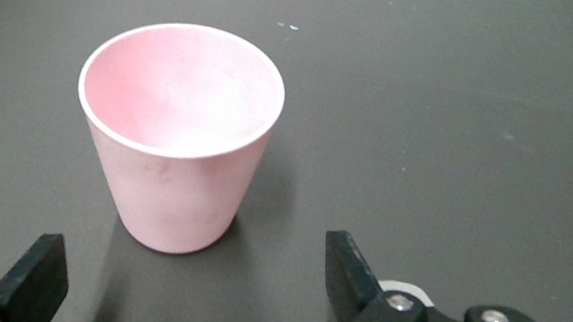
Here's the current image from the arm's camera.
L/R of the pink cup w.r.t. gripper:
left
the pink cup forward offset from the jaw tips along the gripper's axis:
2.1 inches
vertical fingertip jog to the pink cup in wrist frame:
2.2 inches up
